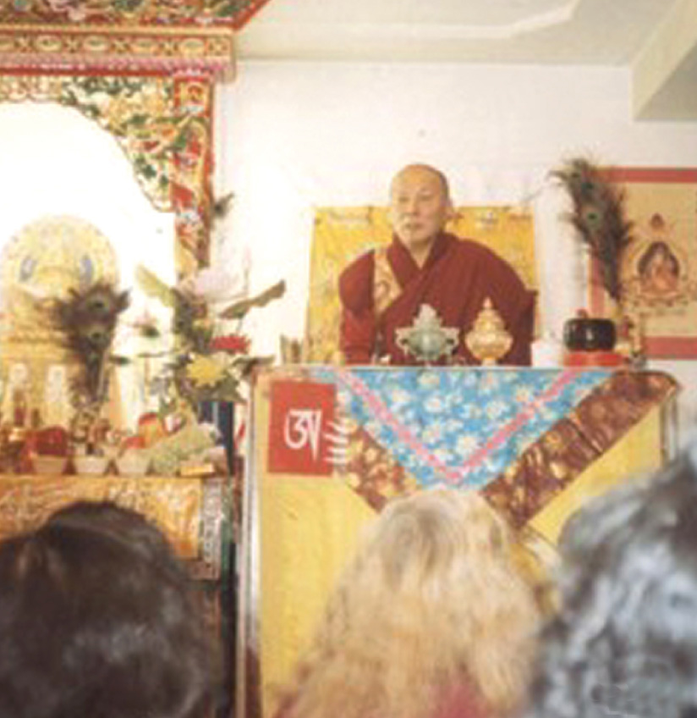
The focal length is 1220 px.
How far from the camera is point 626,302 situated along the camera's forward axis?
509cm

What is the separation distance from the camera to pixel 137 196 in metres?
4.97

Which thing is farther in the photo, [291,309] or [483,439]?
[291,309]

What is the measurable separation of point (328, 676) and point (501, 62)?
280cm

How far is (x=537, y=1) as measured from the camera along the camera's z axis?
15.6ft

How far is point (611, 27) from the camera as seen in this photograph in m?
4.90

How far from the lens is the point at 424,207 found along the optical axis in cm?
495

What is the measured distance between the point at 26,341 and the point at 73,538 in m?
3.98

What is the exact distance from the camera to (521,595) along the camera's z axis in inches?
139

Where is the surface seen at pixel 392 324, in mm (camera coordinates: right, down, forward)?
(174, -137, 4891)

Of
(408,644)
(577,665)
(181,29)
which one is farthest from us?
(181,29)

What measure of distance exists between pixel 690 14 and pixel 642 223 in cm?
98

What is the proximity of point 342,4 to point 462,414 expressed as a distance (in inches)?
76.6

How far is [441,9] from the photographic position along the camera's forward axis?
4.88 metres

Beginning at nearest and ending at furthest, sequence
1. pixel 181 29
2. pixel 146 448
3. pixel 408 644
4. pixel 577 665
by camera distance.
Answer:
pixel 577 665
pixel 408 644
pixel 146 448
pixel 181 29

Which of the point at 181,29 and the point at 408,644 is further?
the point at 181,29

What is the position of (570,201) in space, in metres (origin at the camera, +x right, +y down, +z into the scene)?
(0.92, -0.65, 5.09)

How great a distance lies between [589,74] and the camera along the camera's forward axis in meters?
5.24

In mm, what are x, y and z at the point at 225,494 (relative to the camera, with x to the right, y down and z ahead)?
(-394, 432, 3926)

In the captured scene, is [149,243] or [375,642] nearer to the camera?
[375,642]

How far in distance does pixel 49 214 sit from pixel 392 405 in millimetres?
1962

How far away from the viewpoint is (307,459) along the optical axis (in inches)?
149

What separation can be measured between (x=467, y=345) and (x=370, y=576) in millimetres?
1032
